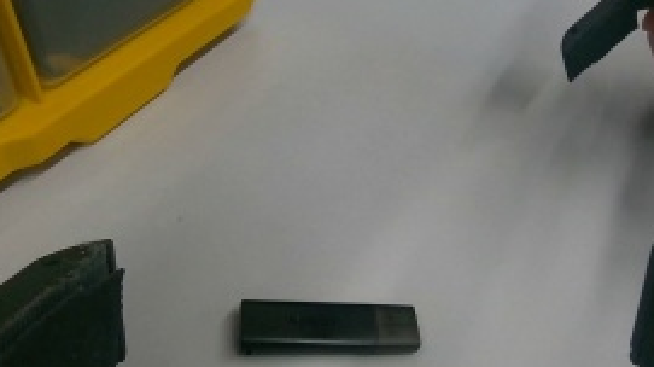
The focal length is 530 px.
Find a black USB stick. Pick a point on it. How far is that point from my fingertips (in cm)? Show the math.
Where the fingertips would meet: pixel (375, 259), depth ≈ 11.4 cm
Black USB stick: pixel (285, 327), depth ≈ 17.5 cm
Ahead = object depth − fingertip depth = 17.5 − 11.4 = 6.1 cm
Right of the fingertips ≈ -2.5 cm
Down from the fingertips ≈ 2.7 cm
Straight-line distance = √(ahead² + right² + down²) = √(6.1² + (-2.5)² + 2.7²) = 7.1 cm
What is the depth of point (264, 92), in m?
0.26
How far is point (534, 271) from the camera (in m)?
0.22
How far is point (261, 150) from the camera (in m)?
0.24
